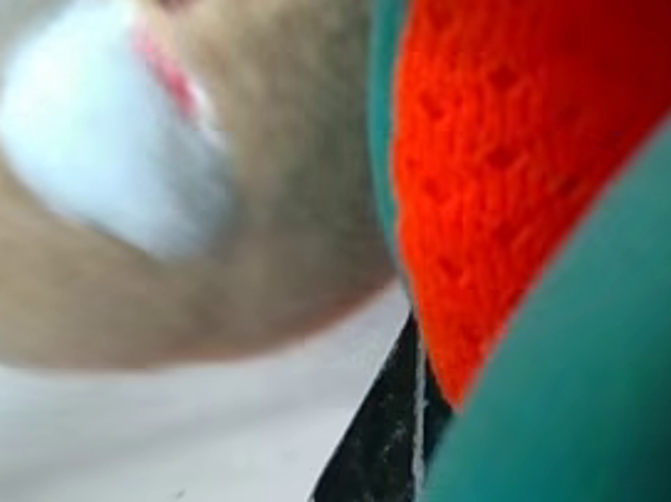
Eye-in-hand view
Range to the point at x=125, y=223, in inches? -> 3.2 inches
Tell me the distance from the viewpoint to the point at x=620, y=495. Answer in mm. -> 62 millimeters
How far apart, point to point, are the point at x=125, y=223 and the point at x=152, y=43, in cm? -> 1.5 centimeters
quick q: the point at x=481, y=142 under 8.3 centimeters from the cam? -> Yes
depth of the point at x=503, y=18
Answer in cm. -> 6.0 centimeters
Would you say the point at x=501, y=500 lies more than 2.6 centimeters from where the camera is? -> Yes
